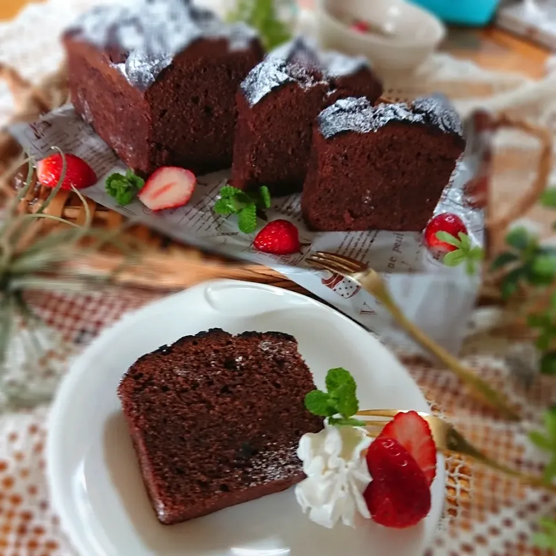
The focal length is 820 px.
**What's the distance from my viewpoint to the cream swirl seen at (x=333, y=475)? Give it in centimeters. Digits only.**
33.1

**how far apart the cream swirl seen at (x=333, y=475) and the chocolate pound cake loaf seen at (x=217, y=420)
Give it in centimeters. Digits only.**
5.3

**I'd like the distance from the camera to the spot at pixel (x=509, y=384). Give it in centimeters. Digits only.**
35.5

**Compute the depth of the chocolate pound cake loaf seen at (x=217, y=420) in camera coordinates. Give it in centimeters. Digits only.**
34.0

